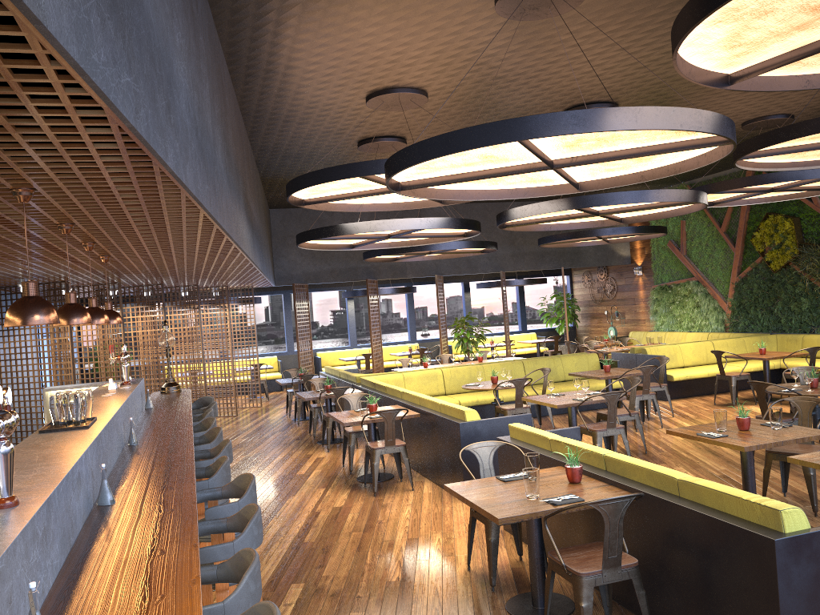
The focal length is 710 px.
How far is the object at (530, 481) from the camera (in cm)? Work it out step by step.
Edge pixels: (531, 467), (531, 500)
Real size: about 20.2 cm
Size in the image = 500 - 467 = 33 px
Depth = focal length * real size / size in the image = 710 * 20.2 / 33 = 434.6 cm
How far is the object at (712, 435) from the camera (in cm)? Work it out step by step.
Edge pixels: (696, 433), (727, 436)
Real size: about 25.7 cm
Size in the image = sqrt((727 - 696)^2 + (436 - 433)^2) = 31 px
Depth = focal length * real size / size in the image = 710 * 25.7 / 31 = 588.6 cm
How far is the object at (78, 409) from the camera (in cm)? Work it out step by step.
Edge pixels: (76, 391), (79, 425)
Real size: about 20.7 cm
Size in the image = sqrt((79 - 76)^2 + (425 - 391)^2) = 34 px
Depth = focal length * real size / size in the image = 710 * 20.7 / 34 = 432.3 cm
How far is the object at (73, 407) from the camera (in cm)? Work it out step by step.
Edge pixels: (72, 391), (73, 423)
Real size: about 19.7 cm
Size in the image = sqrt((73 - 72)^2 + (423 - 391)^2) = 32 px
Depth = focal length * real size / size in the image = 710 * 19.7 / 32 = 437.1 cm
